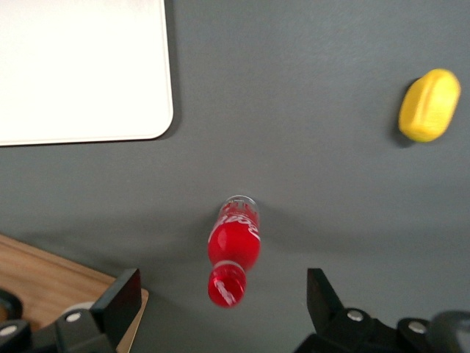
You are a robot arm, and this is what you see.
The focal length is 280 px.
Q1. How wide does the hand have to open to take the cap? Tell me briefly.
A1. Approximately 1.0 inches.

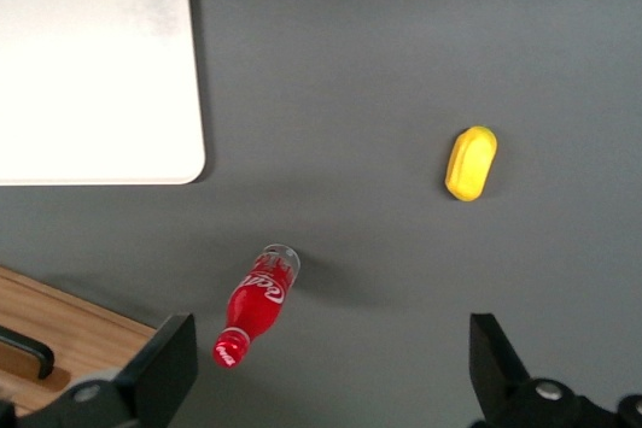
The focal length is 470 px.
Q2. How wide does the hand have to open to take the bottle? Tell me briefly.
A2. Approximately 2.0 inches.

